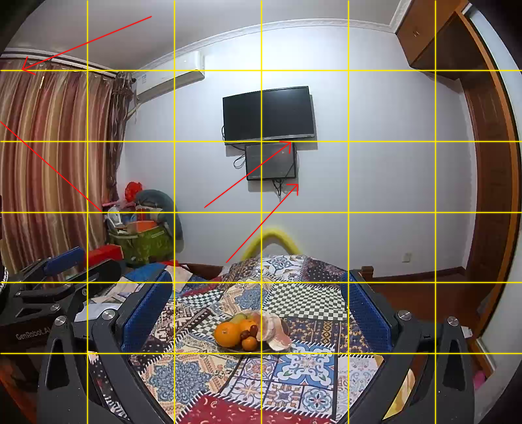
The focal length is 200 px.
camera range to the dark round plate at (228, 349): 0.39m
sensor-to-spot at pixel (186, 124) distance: 1.70m
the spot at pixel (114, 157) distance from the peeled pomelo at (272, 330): 2.28m
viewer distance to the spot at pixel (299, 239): 1.64m
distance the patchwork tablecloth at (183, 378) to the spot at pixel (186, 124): 1.91m
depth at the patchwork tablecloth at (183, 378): 0.30m
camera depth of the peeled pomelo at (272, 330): 0.40m
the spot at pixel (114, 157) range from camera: 1.77m
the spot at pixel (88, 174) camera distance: 1.41m
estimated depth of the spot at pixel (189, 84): 1.62m
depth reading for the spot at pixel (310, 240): 1.61m
